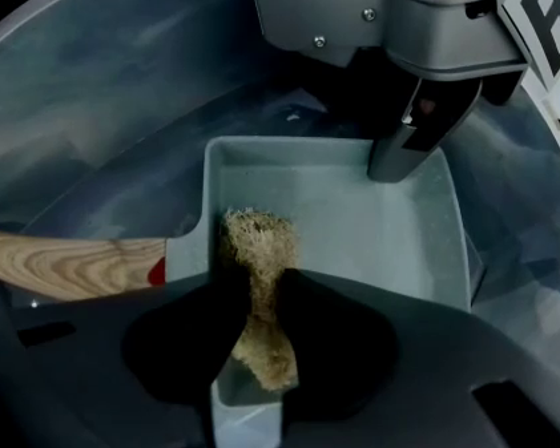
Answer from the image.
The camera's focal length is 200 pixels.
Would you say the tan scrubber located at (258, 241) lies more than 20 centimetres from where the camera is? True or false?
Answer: false
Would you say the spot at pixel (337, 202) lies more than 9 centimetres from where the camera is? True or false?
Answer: true
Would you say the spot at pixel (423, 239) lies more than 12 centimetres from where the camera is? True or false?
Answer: true
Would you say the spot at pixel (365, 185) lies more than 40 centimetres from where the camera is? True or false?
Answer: false
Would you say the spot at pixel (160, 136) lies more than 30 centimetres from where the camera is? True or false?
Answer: false
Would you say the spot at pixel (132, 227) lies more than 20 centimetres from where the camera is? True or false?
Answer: false
